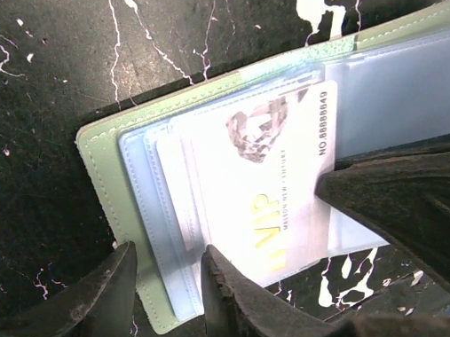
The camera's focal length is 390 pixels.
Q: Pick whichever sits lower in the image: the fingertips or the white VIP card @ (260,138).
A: the fingertips
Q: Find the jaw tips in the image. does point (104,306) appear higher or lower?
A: lower
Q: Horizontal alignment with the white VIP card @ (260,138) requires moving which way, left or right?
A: right
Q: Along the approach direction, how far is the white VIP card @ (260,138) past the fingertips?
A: about 25 millimeters
